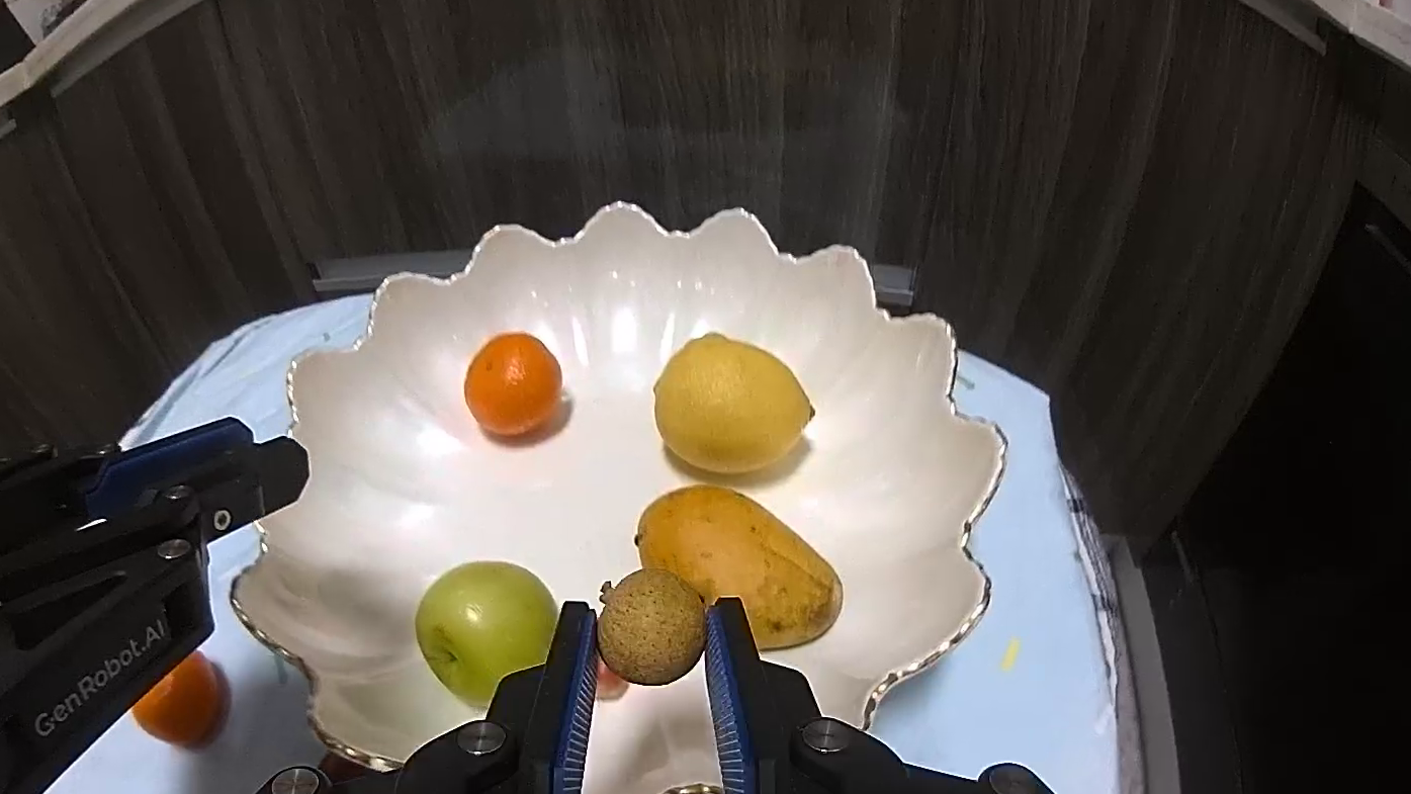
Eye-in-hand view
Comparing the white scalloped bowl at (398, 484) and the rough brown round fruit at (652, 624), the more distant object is the white scalloped bowl.
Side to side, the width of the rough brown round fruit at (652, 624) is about 2 centimeters.
